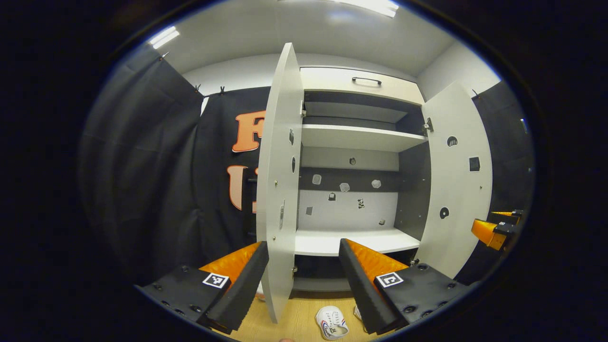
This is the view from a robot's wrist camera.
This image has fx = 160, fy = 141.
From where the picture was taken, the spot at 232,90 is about 1105 millimeters away.
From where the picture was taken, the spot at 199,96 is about 991 millimeters away.
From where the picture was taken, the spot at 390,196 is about 724 millimeters away.
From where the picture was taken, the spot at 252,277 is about 90 millimeters away.
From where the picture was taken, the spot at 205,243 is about 848 millimeters away.
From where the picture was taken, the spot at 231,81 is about 1166 millimeters away.
